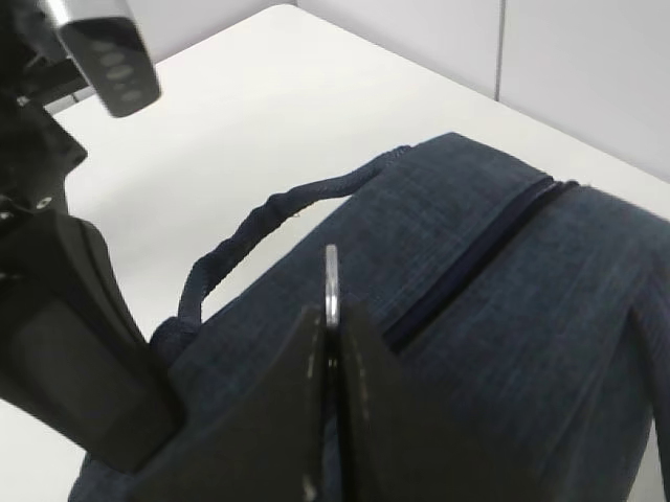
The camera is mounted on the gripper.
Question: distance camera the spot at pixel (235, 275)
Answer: 445 mm

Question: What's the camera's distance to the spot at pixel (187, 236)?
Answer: 485 mm

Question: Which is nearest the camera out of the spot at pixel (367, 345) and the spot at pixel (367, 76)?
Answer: the spot at pixel (367, 345)

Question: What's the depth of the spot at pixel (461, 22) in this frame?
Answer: 533 mm

